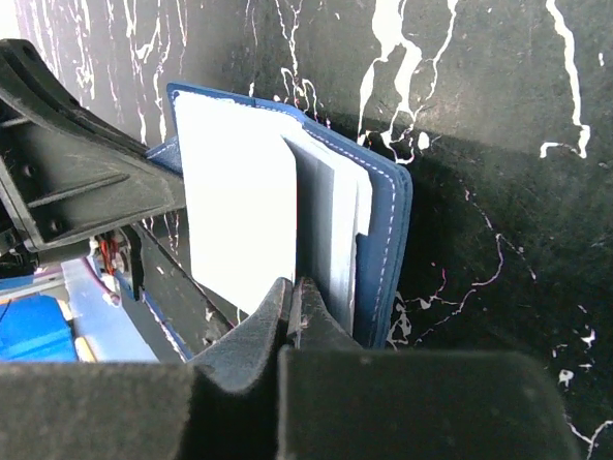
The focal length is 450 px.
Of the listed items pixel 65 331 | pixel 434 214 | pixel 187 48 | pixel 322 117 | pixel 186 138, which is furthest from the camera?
pixel 65 331

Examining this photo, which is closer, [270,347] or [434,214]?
[270,347]

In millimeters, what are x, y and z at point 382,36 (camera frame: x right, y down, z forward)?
(23, -57, 132)

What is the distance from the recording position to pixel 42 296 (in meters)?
0.769

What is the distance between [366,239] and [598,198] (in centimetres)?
5.8

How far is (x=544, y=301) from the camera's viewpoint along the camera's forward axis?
11.2cm

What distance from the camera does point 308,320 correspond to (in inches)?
3.98

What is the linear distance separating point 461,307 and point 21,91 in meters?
0.214

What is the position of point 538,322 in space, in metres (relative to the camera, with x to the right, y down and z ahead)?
(0.060, 0.024, 0.114)

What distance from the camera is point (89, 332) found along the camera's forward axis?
2.176ft

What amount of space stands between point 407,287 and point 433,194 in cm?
3.4

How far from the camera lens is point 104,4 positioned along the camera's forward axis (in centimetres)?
30.1

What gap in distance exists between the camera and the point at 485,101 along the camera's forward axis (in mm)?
112

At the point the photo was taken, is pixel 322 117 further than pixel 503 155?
Yes

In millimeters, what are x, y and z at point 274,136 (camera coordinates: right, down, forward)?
(-11, -33, 161)

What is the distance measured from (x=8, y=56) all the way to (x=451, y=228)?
22.6 cm

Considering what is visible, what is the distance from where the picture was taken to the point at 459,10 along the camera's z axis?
11.2 cm

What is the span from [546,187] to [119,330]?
495 mm

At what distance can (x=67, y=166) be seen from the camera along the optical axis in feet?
0.735

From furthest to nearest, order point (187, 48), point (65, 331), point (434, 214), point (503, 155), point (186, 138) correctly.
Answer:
1. point (65, 331)
2. point (187, 48)
3. point (186, 138)
4. point (434, 214)
5. point (503, 155)

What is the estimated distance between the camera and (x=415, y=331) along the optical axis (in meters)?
0.150

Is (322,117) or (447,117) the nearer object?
(447,117)
